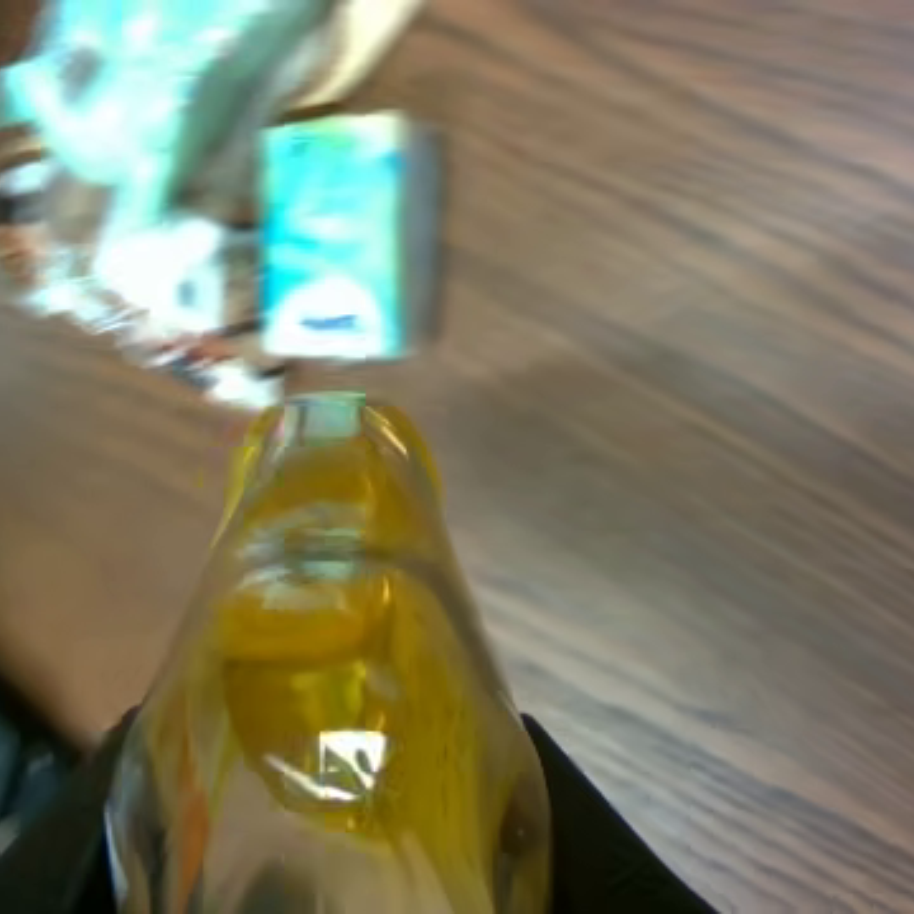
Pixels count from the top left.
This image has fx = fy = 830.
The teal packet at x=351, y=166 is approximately 56 millimeters in width.
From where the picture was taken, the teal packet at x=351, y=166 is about 254 millimeters away.
